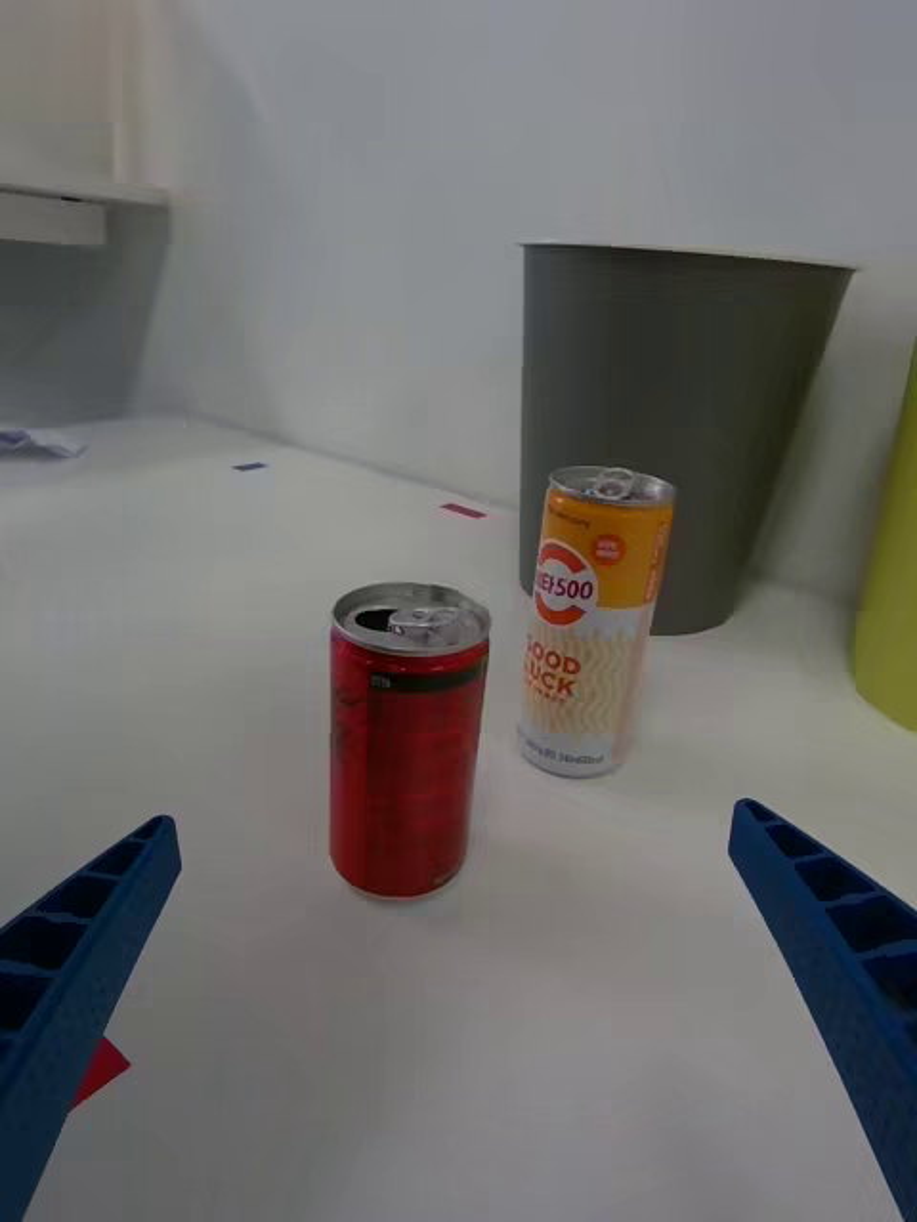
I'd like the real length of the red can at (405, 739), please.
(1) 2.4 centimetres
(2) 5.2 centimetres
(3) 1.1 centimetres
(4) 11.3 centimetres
(4) 11.3 centimetres
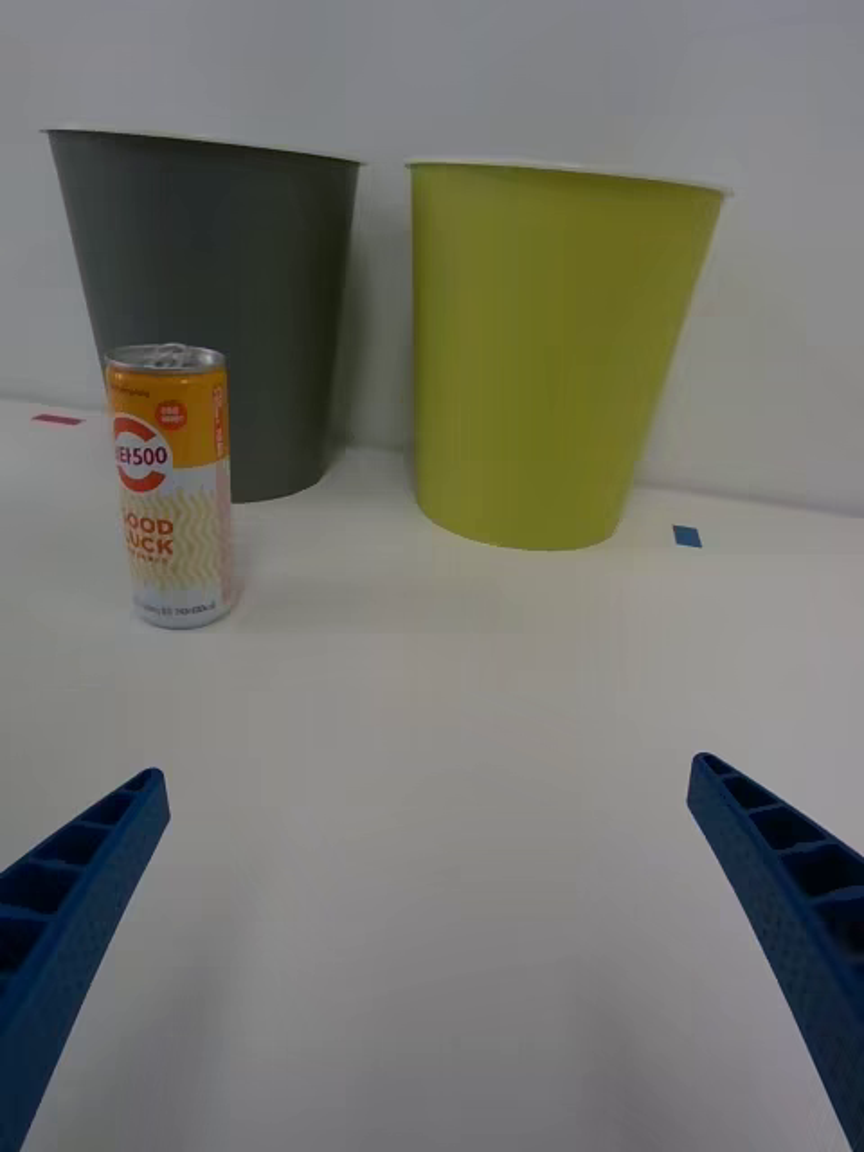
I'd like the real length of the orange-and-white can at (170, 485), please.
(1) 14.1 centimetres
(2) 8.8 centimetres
(1) 14.1 centimetres
